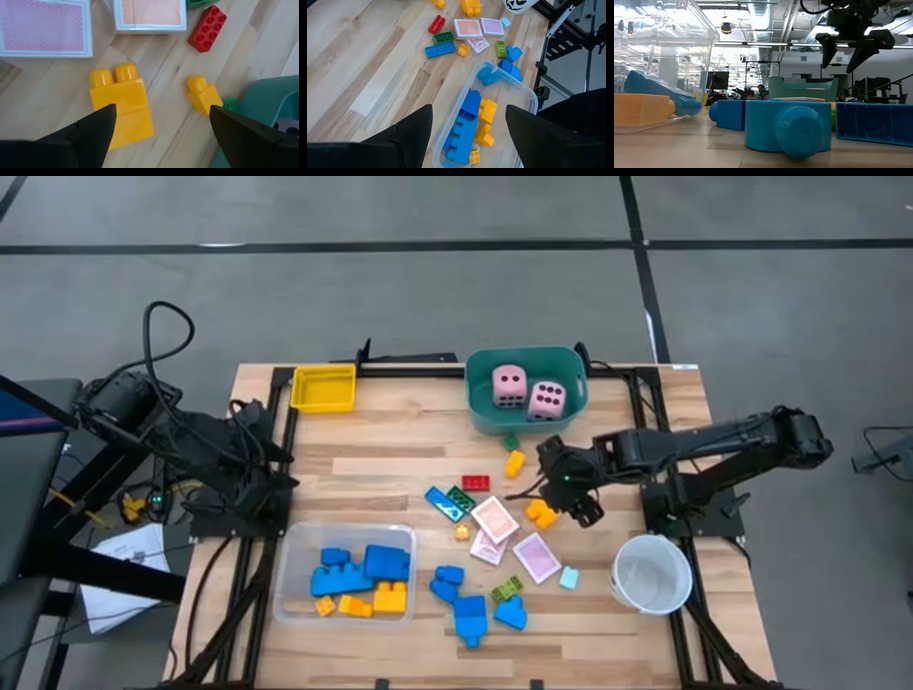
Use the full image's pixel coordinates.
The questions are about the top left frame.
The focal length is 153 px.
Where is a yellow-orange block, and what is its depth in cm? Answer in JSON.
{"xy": [122, 105], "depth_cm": 17.8}
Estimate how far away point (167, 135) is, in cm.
23.6
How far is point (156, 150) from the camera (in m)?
0.232
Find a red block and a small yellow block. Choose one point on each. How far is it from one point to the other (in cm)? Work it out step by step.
Red block: pixel (208, 28), depth ≈ 22.3 cm
Small yellow block: pixel (204, 95), depth ≈ 21.6 cm
Offset in the image plane ≈ 9.9 cm
Depth offset = 22.3 − 21.6 = 0.7 cm
Distance = √(offset in the image plane² + depth offset²) = √(9.9² + 0.7²) = 9.9 cm
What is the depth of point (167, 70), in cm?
22.8
